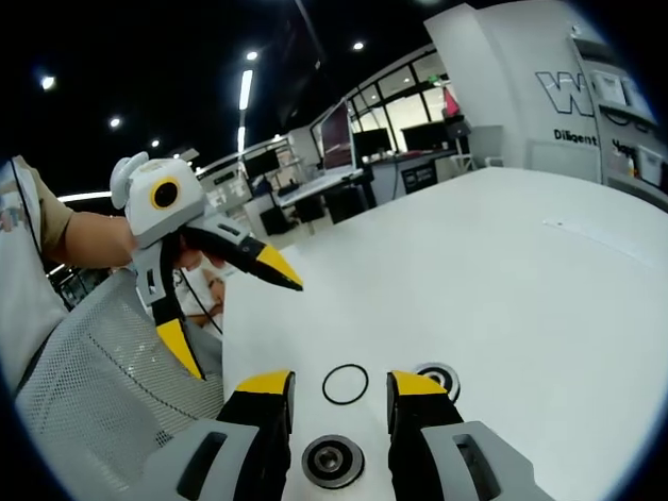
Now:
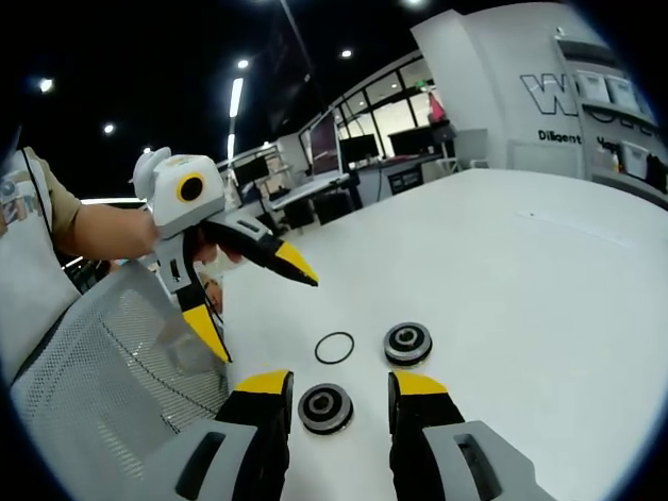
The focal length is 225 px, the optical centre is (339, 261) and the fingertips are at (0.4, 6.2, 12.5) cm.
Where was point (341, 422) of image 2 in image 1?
[352, 479]
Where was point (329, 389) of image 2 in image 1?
[337, 443]
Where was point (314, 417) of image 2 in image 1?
[321, 475]
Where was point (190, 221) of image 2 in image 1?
[168, 228]
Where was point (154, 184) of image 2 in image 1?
[129, 191]
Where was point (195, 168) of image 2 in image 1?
[169, 173]
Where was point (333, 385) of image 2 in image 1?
[342, 437]
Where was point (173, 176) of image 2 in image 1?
[147, 182]
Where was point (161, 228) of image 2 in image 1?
[138, 237]
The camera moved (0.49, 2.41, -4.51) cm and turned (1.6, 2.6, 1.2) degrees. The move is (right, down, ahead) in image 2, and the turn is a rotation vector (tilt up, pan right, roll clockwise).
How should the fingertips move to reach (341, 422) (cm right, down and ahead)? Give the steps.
Match in image 1: (352, 479)
Lens distortion: too large to triangulate
Estimated depth ≈ 13.1 cm
Right of the camera ≈ 0.2 cm
Down from the camera ≈ 11.4 cm
From the fingertips = (right, down, depth) − fingertips = (0.2, 11.4, 13.1) − (0.4, 6.2, 12.5) = (-0.2, 5.2, 0.6) cm
Between the fingers? no
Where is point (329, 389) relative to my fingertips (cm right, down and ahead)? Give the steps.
Match in image 1: (337, 443)
Lens distortion: too large to triangulate
Estimated depth ≈ 15.7 cm
Right of the camera ≈ -0.8 cm
Down from the camera ≈ 10.1 cm
From the fingertips = (right, down, depth) − fingertips = (-0.8, 10.1, 15.7) − (0.4, 6.2, 12.5) = (-1.2, 3.9, 3.2) cm
Between the fingers? no
